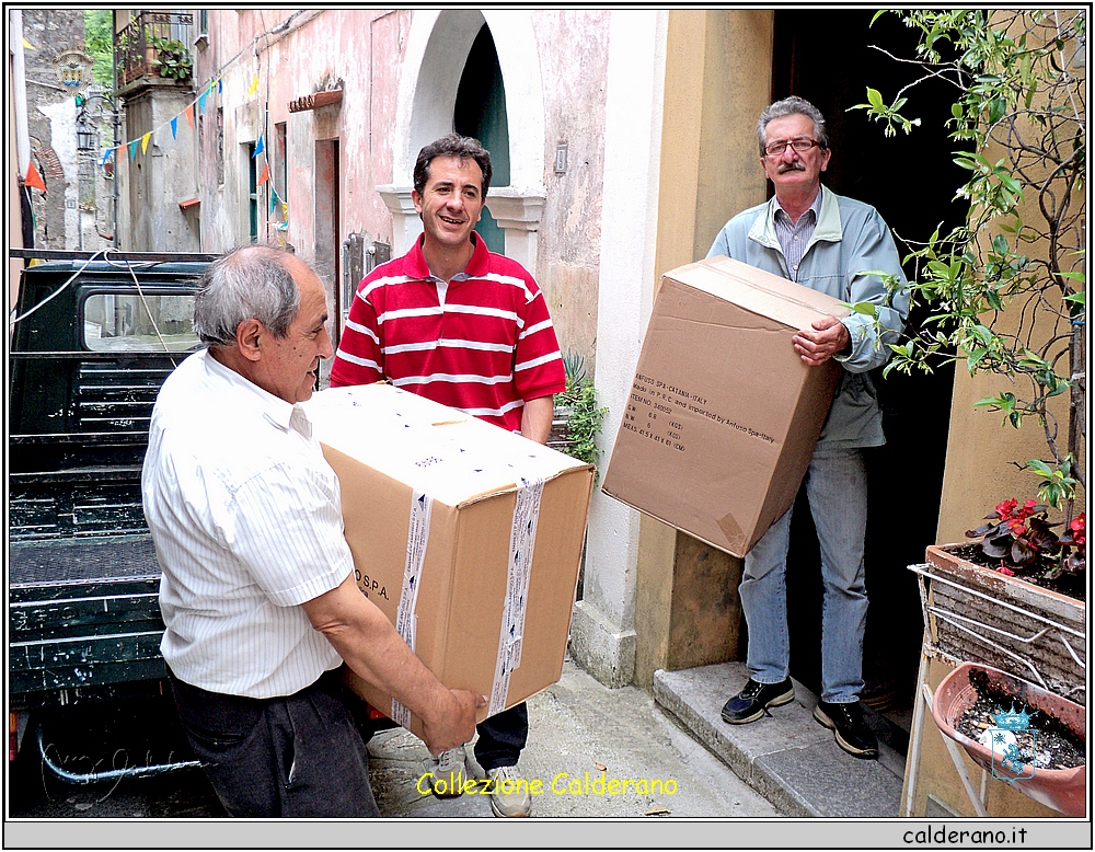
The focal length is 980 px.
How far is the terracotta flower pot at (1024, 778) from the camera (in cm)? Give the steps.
Edges: (932, 696), (1086, 782)
Real size ~ 31.6 cm
Size in pixels = sqrt((1086 - 932)**2 + (782 - 696)**2) = 176 px
Distance = focal length * real size / size in pixels = 980 * 31.6 / 176 = 176.0 cm
